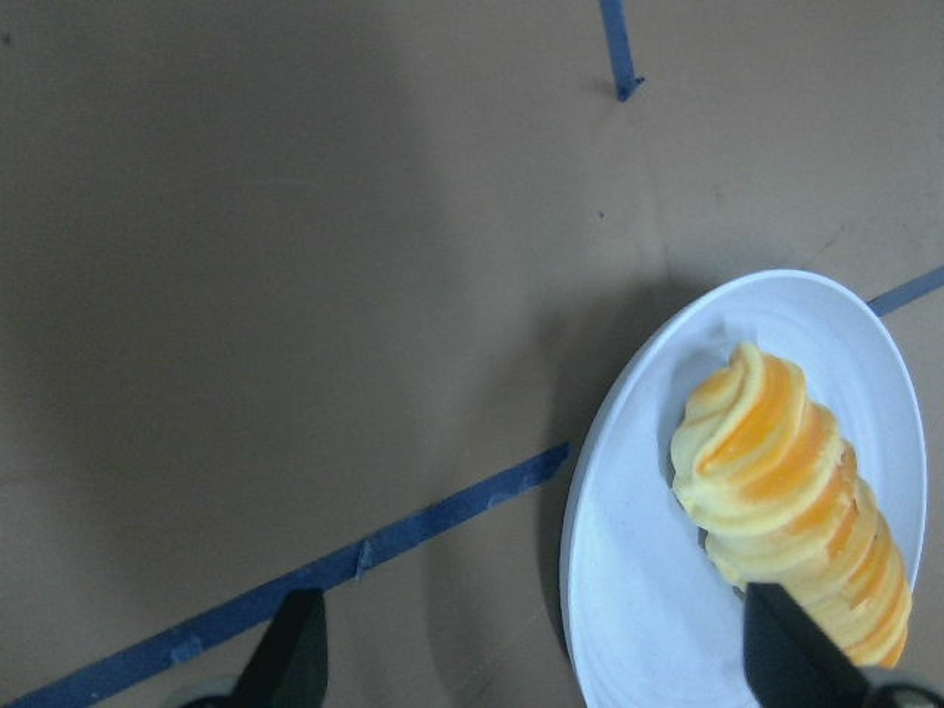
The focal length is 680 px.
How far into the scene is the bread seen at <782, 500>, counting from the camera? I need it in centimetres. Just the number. 22.8
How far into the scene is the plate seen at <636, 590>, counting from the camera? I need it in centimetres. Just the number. 25.4
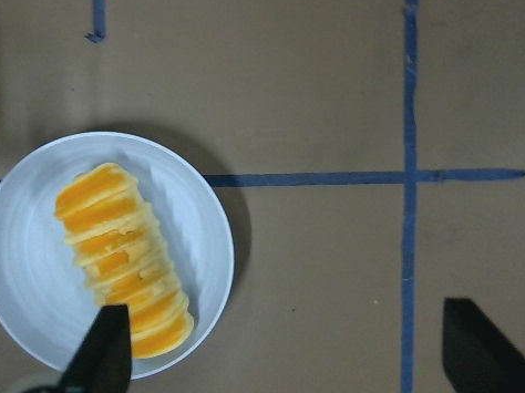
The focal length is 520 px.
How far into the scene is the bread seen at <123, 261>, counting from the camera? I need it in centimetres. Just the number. 37.9
